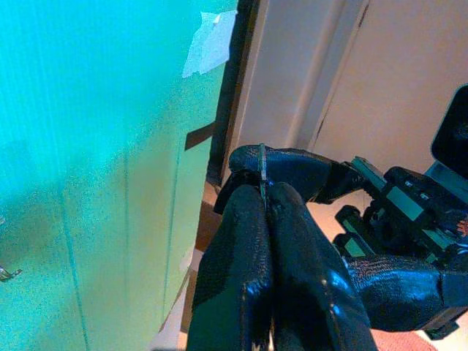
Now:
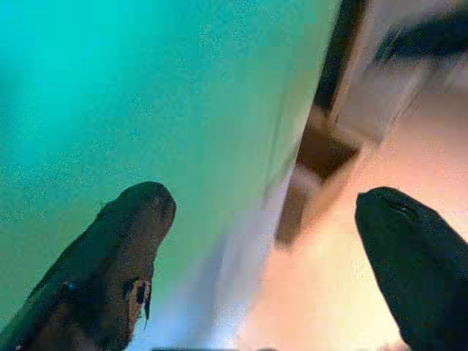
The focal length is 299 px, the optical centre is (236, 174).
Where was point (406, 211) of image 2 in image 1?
on the gripper
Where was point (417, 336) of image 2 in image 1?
on the gripper
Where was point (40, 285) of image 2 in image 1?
on the gripper
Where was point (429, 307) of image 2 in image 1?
on the gripper
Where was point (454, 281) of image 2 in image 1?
on the gripper
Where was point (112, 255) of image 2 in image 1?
on the gripper
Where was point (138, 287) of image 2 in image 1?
on the gripper
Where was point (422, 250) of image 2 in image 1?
on the gripper
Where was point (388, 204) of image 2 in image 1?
on the gripper
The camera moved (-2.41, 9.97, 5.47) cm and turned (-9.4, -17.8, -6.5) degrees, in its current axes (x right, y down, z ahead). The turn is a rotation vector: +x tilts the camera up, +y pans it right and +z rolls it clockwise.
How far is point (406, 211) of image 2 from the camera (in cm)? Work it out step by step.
Match in image 1: it moves with the camera, so can't triangulate
Estimated depth ≈ 7.9 cm
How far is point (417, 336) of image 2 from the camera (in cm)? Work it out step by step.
Match in image 1: it moves with the camera, so can't triangulate
Estimated depth ≈ 6.8 cm
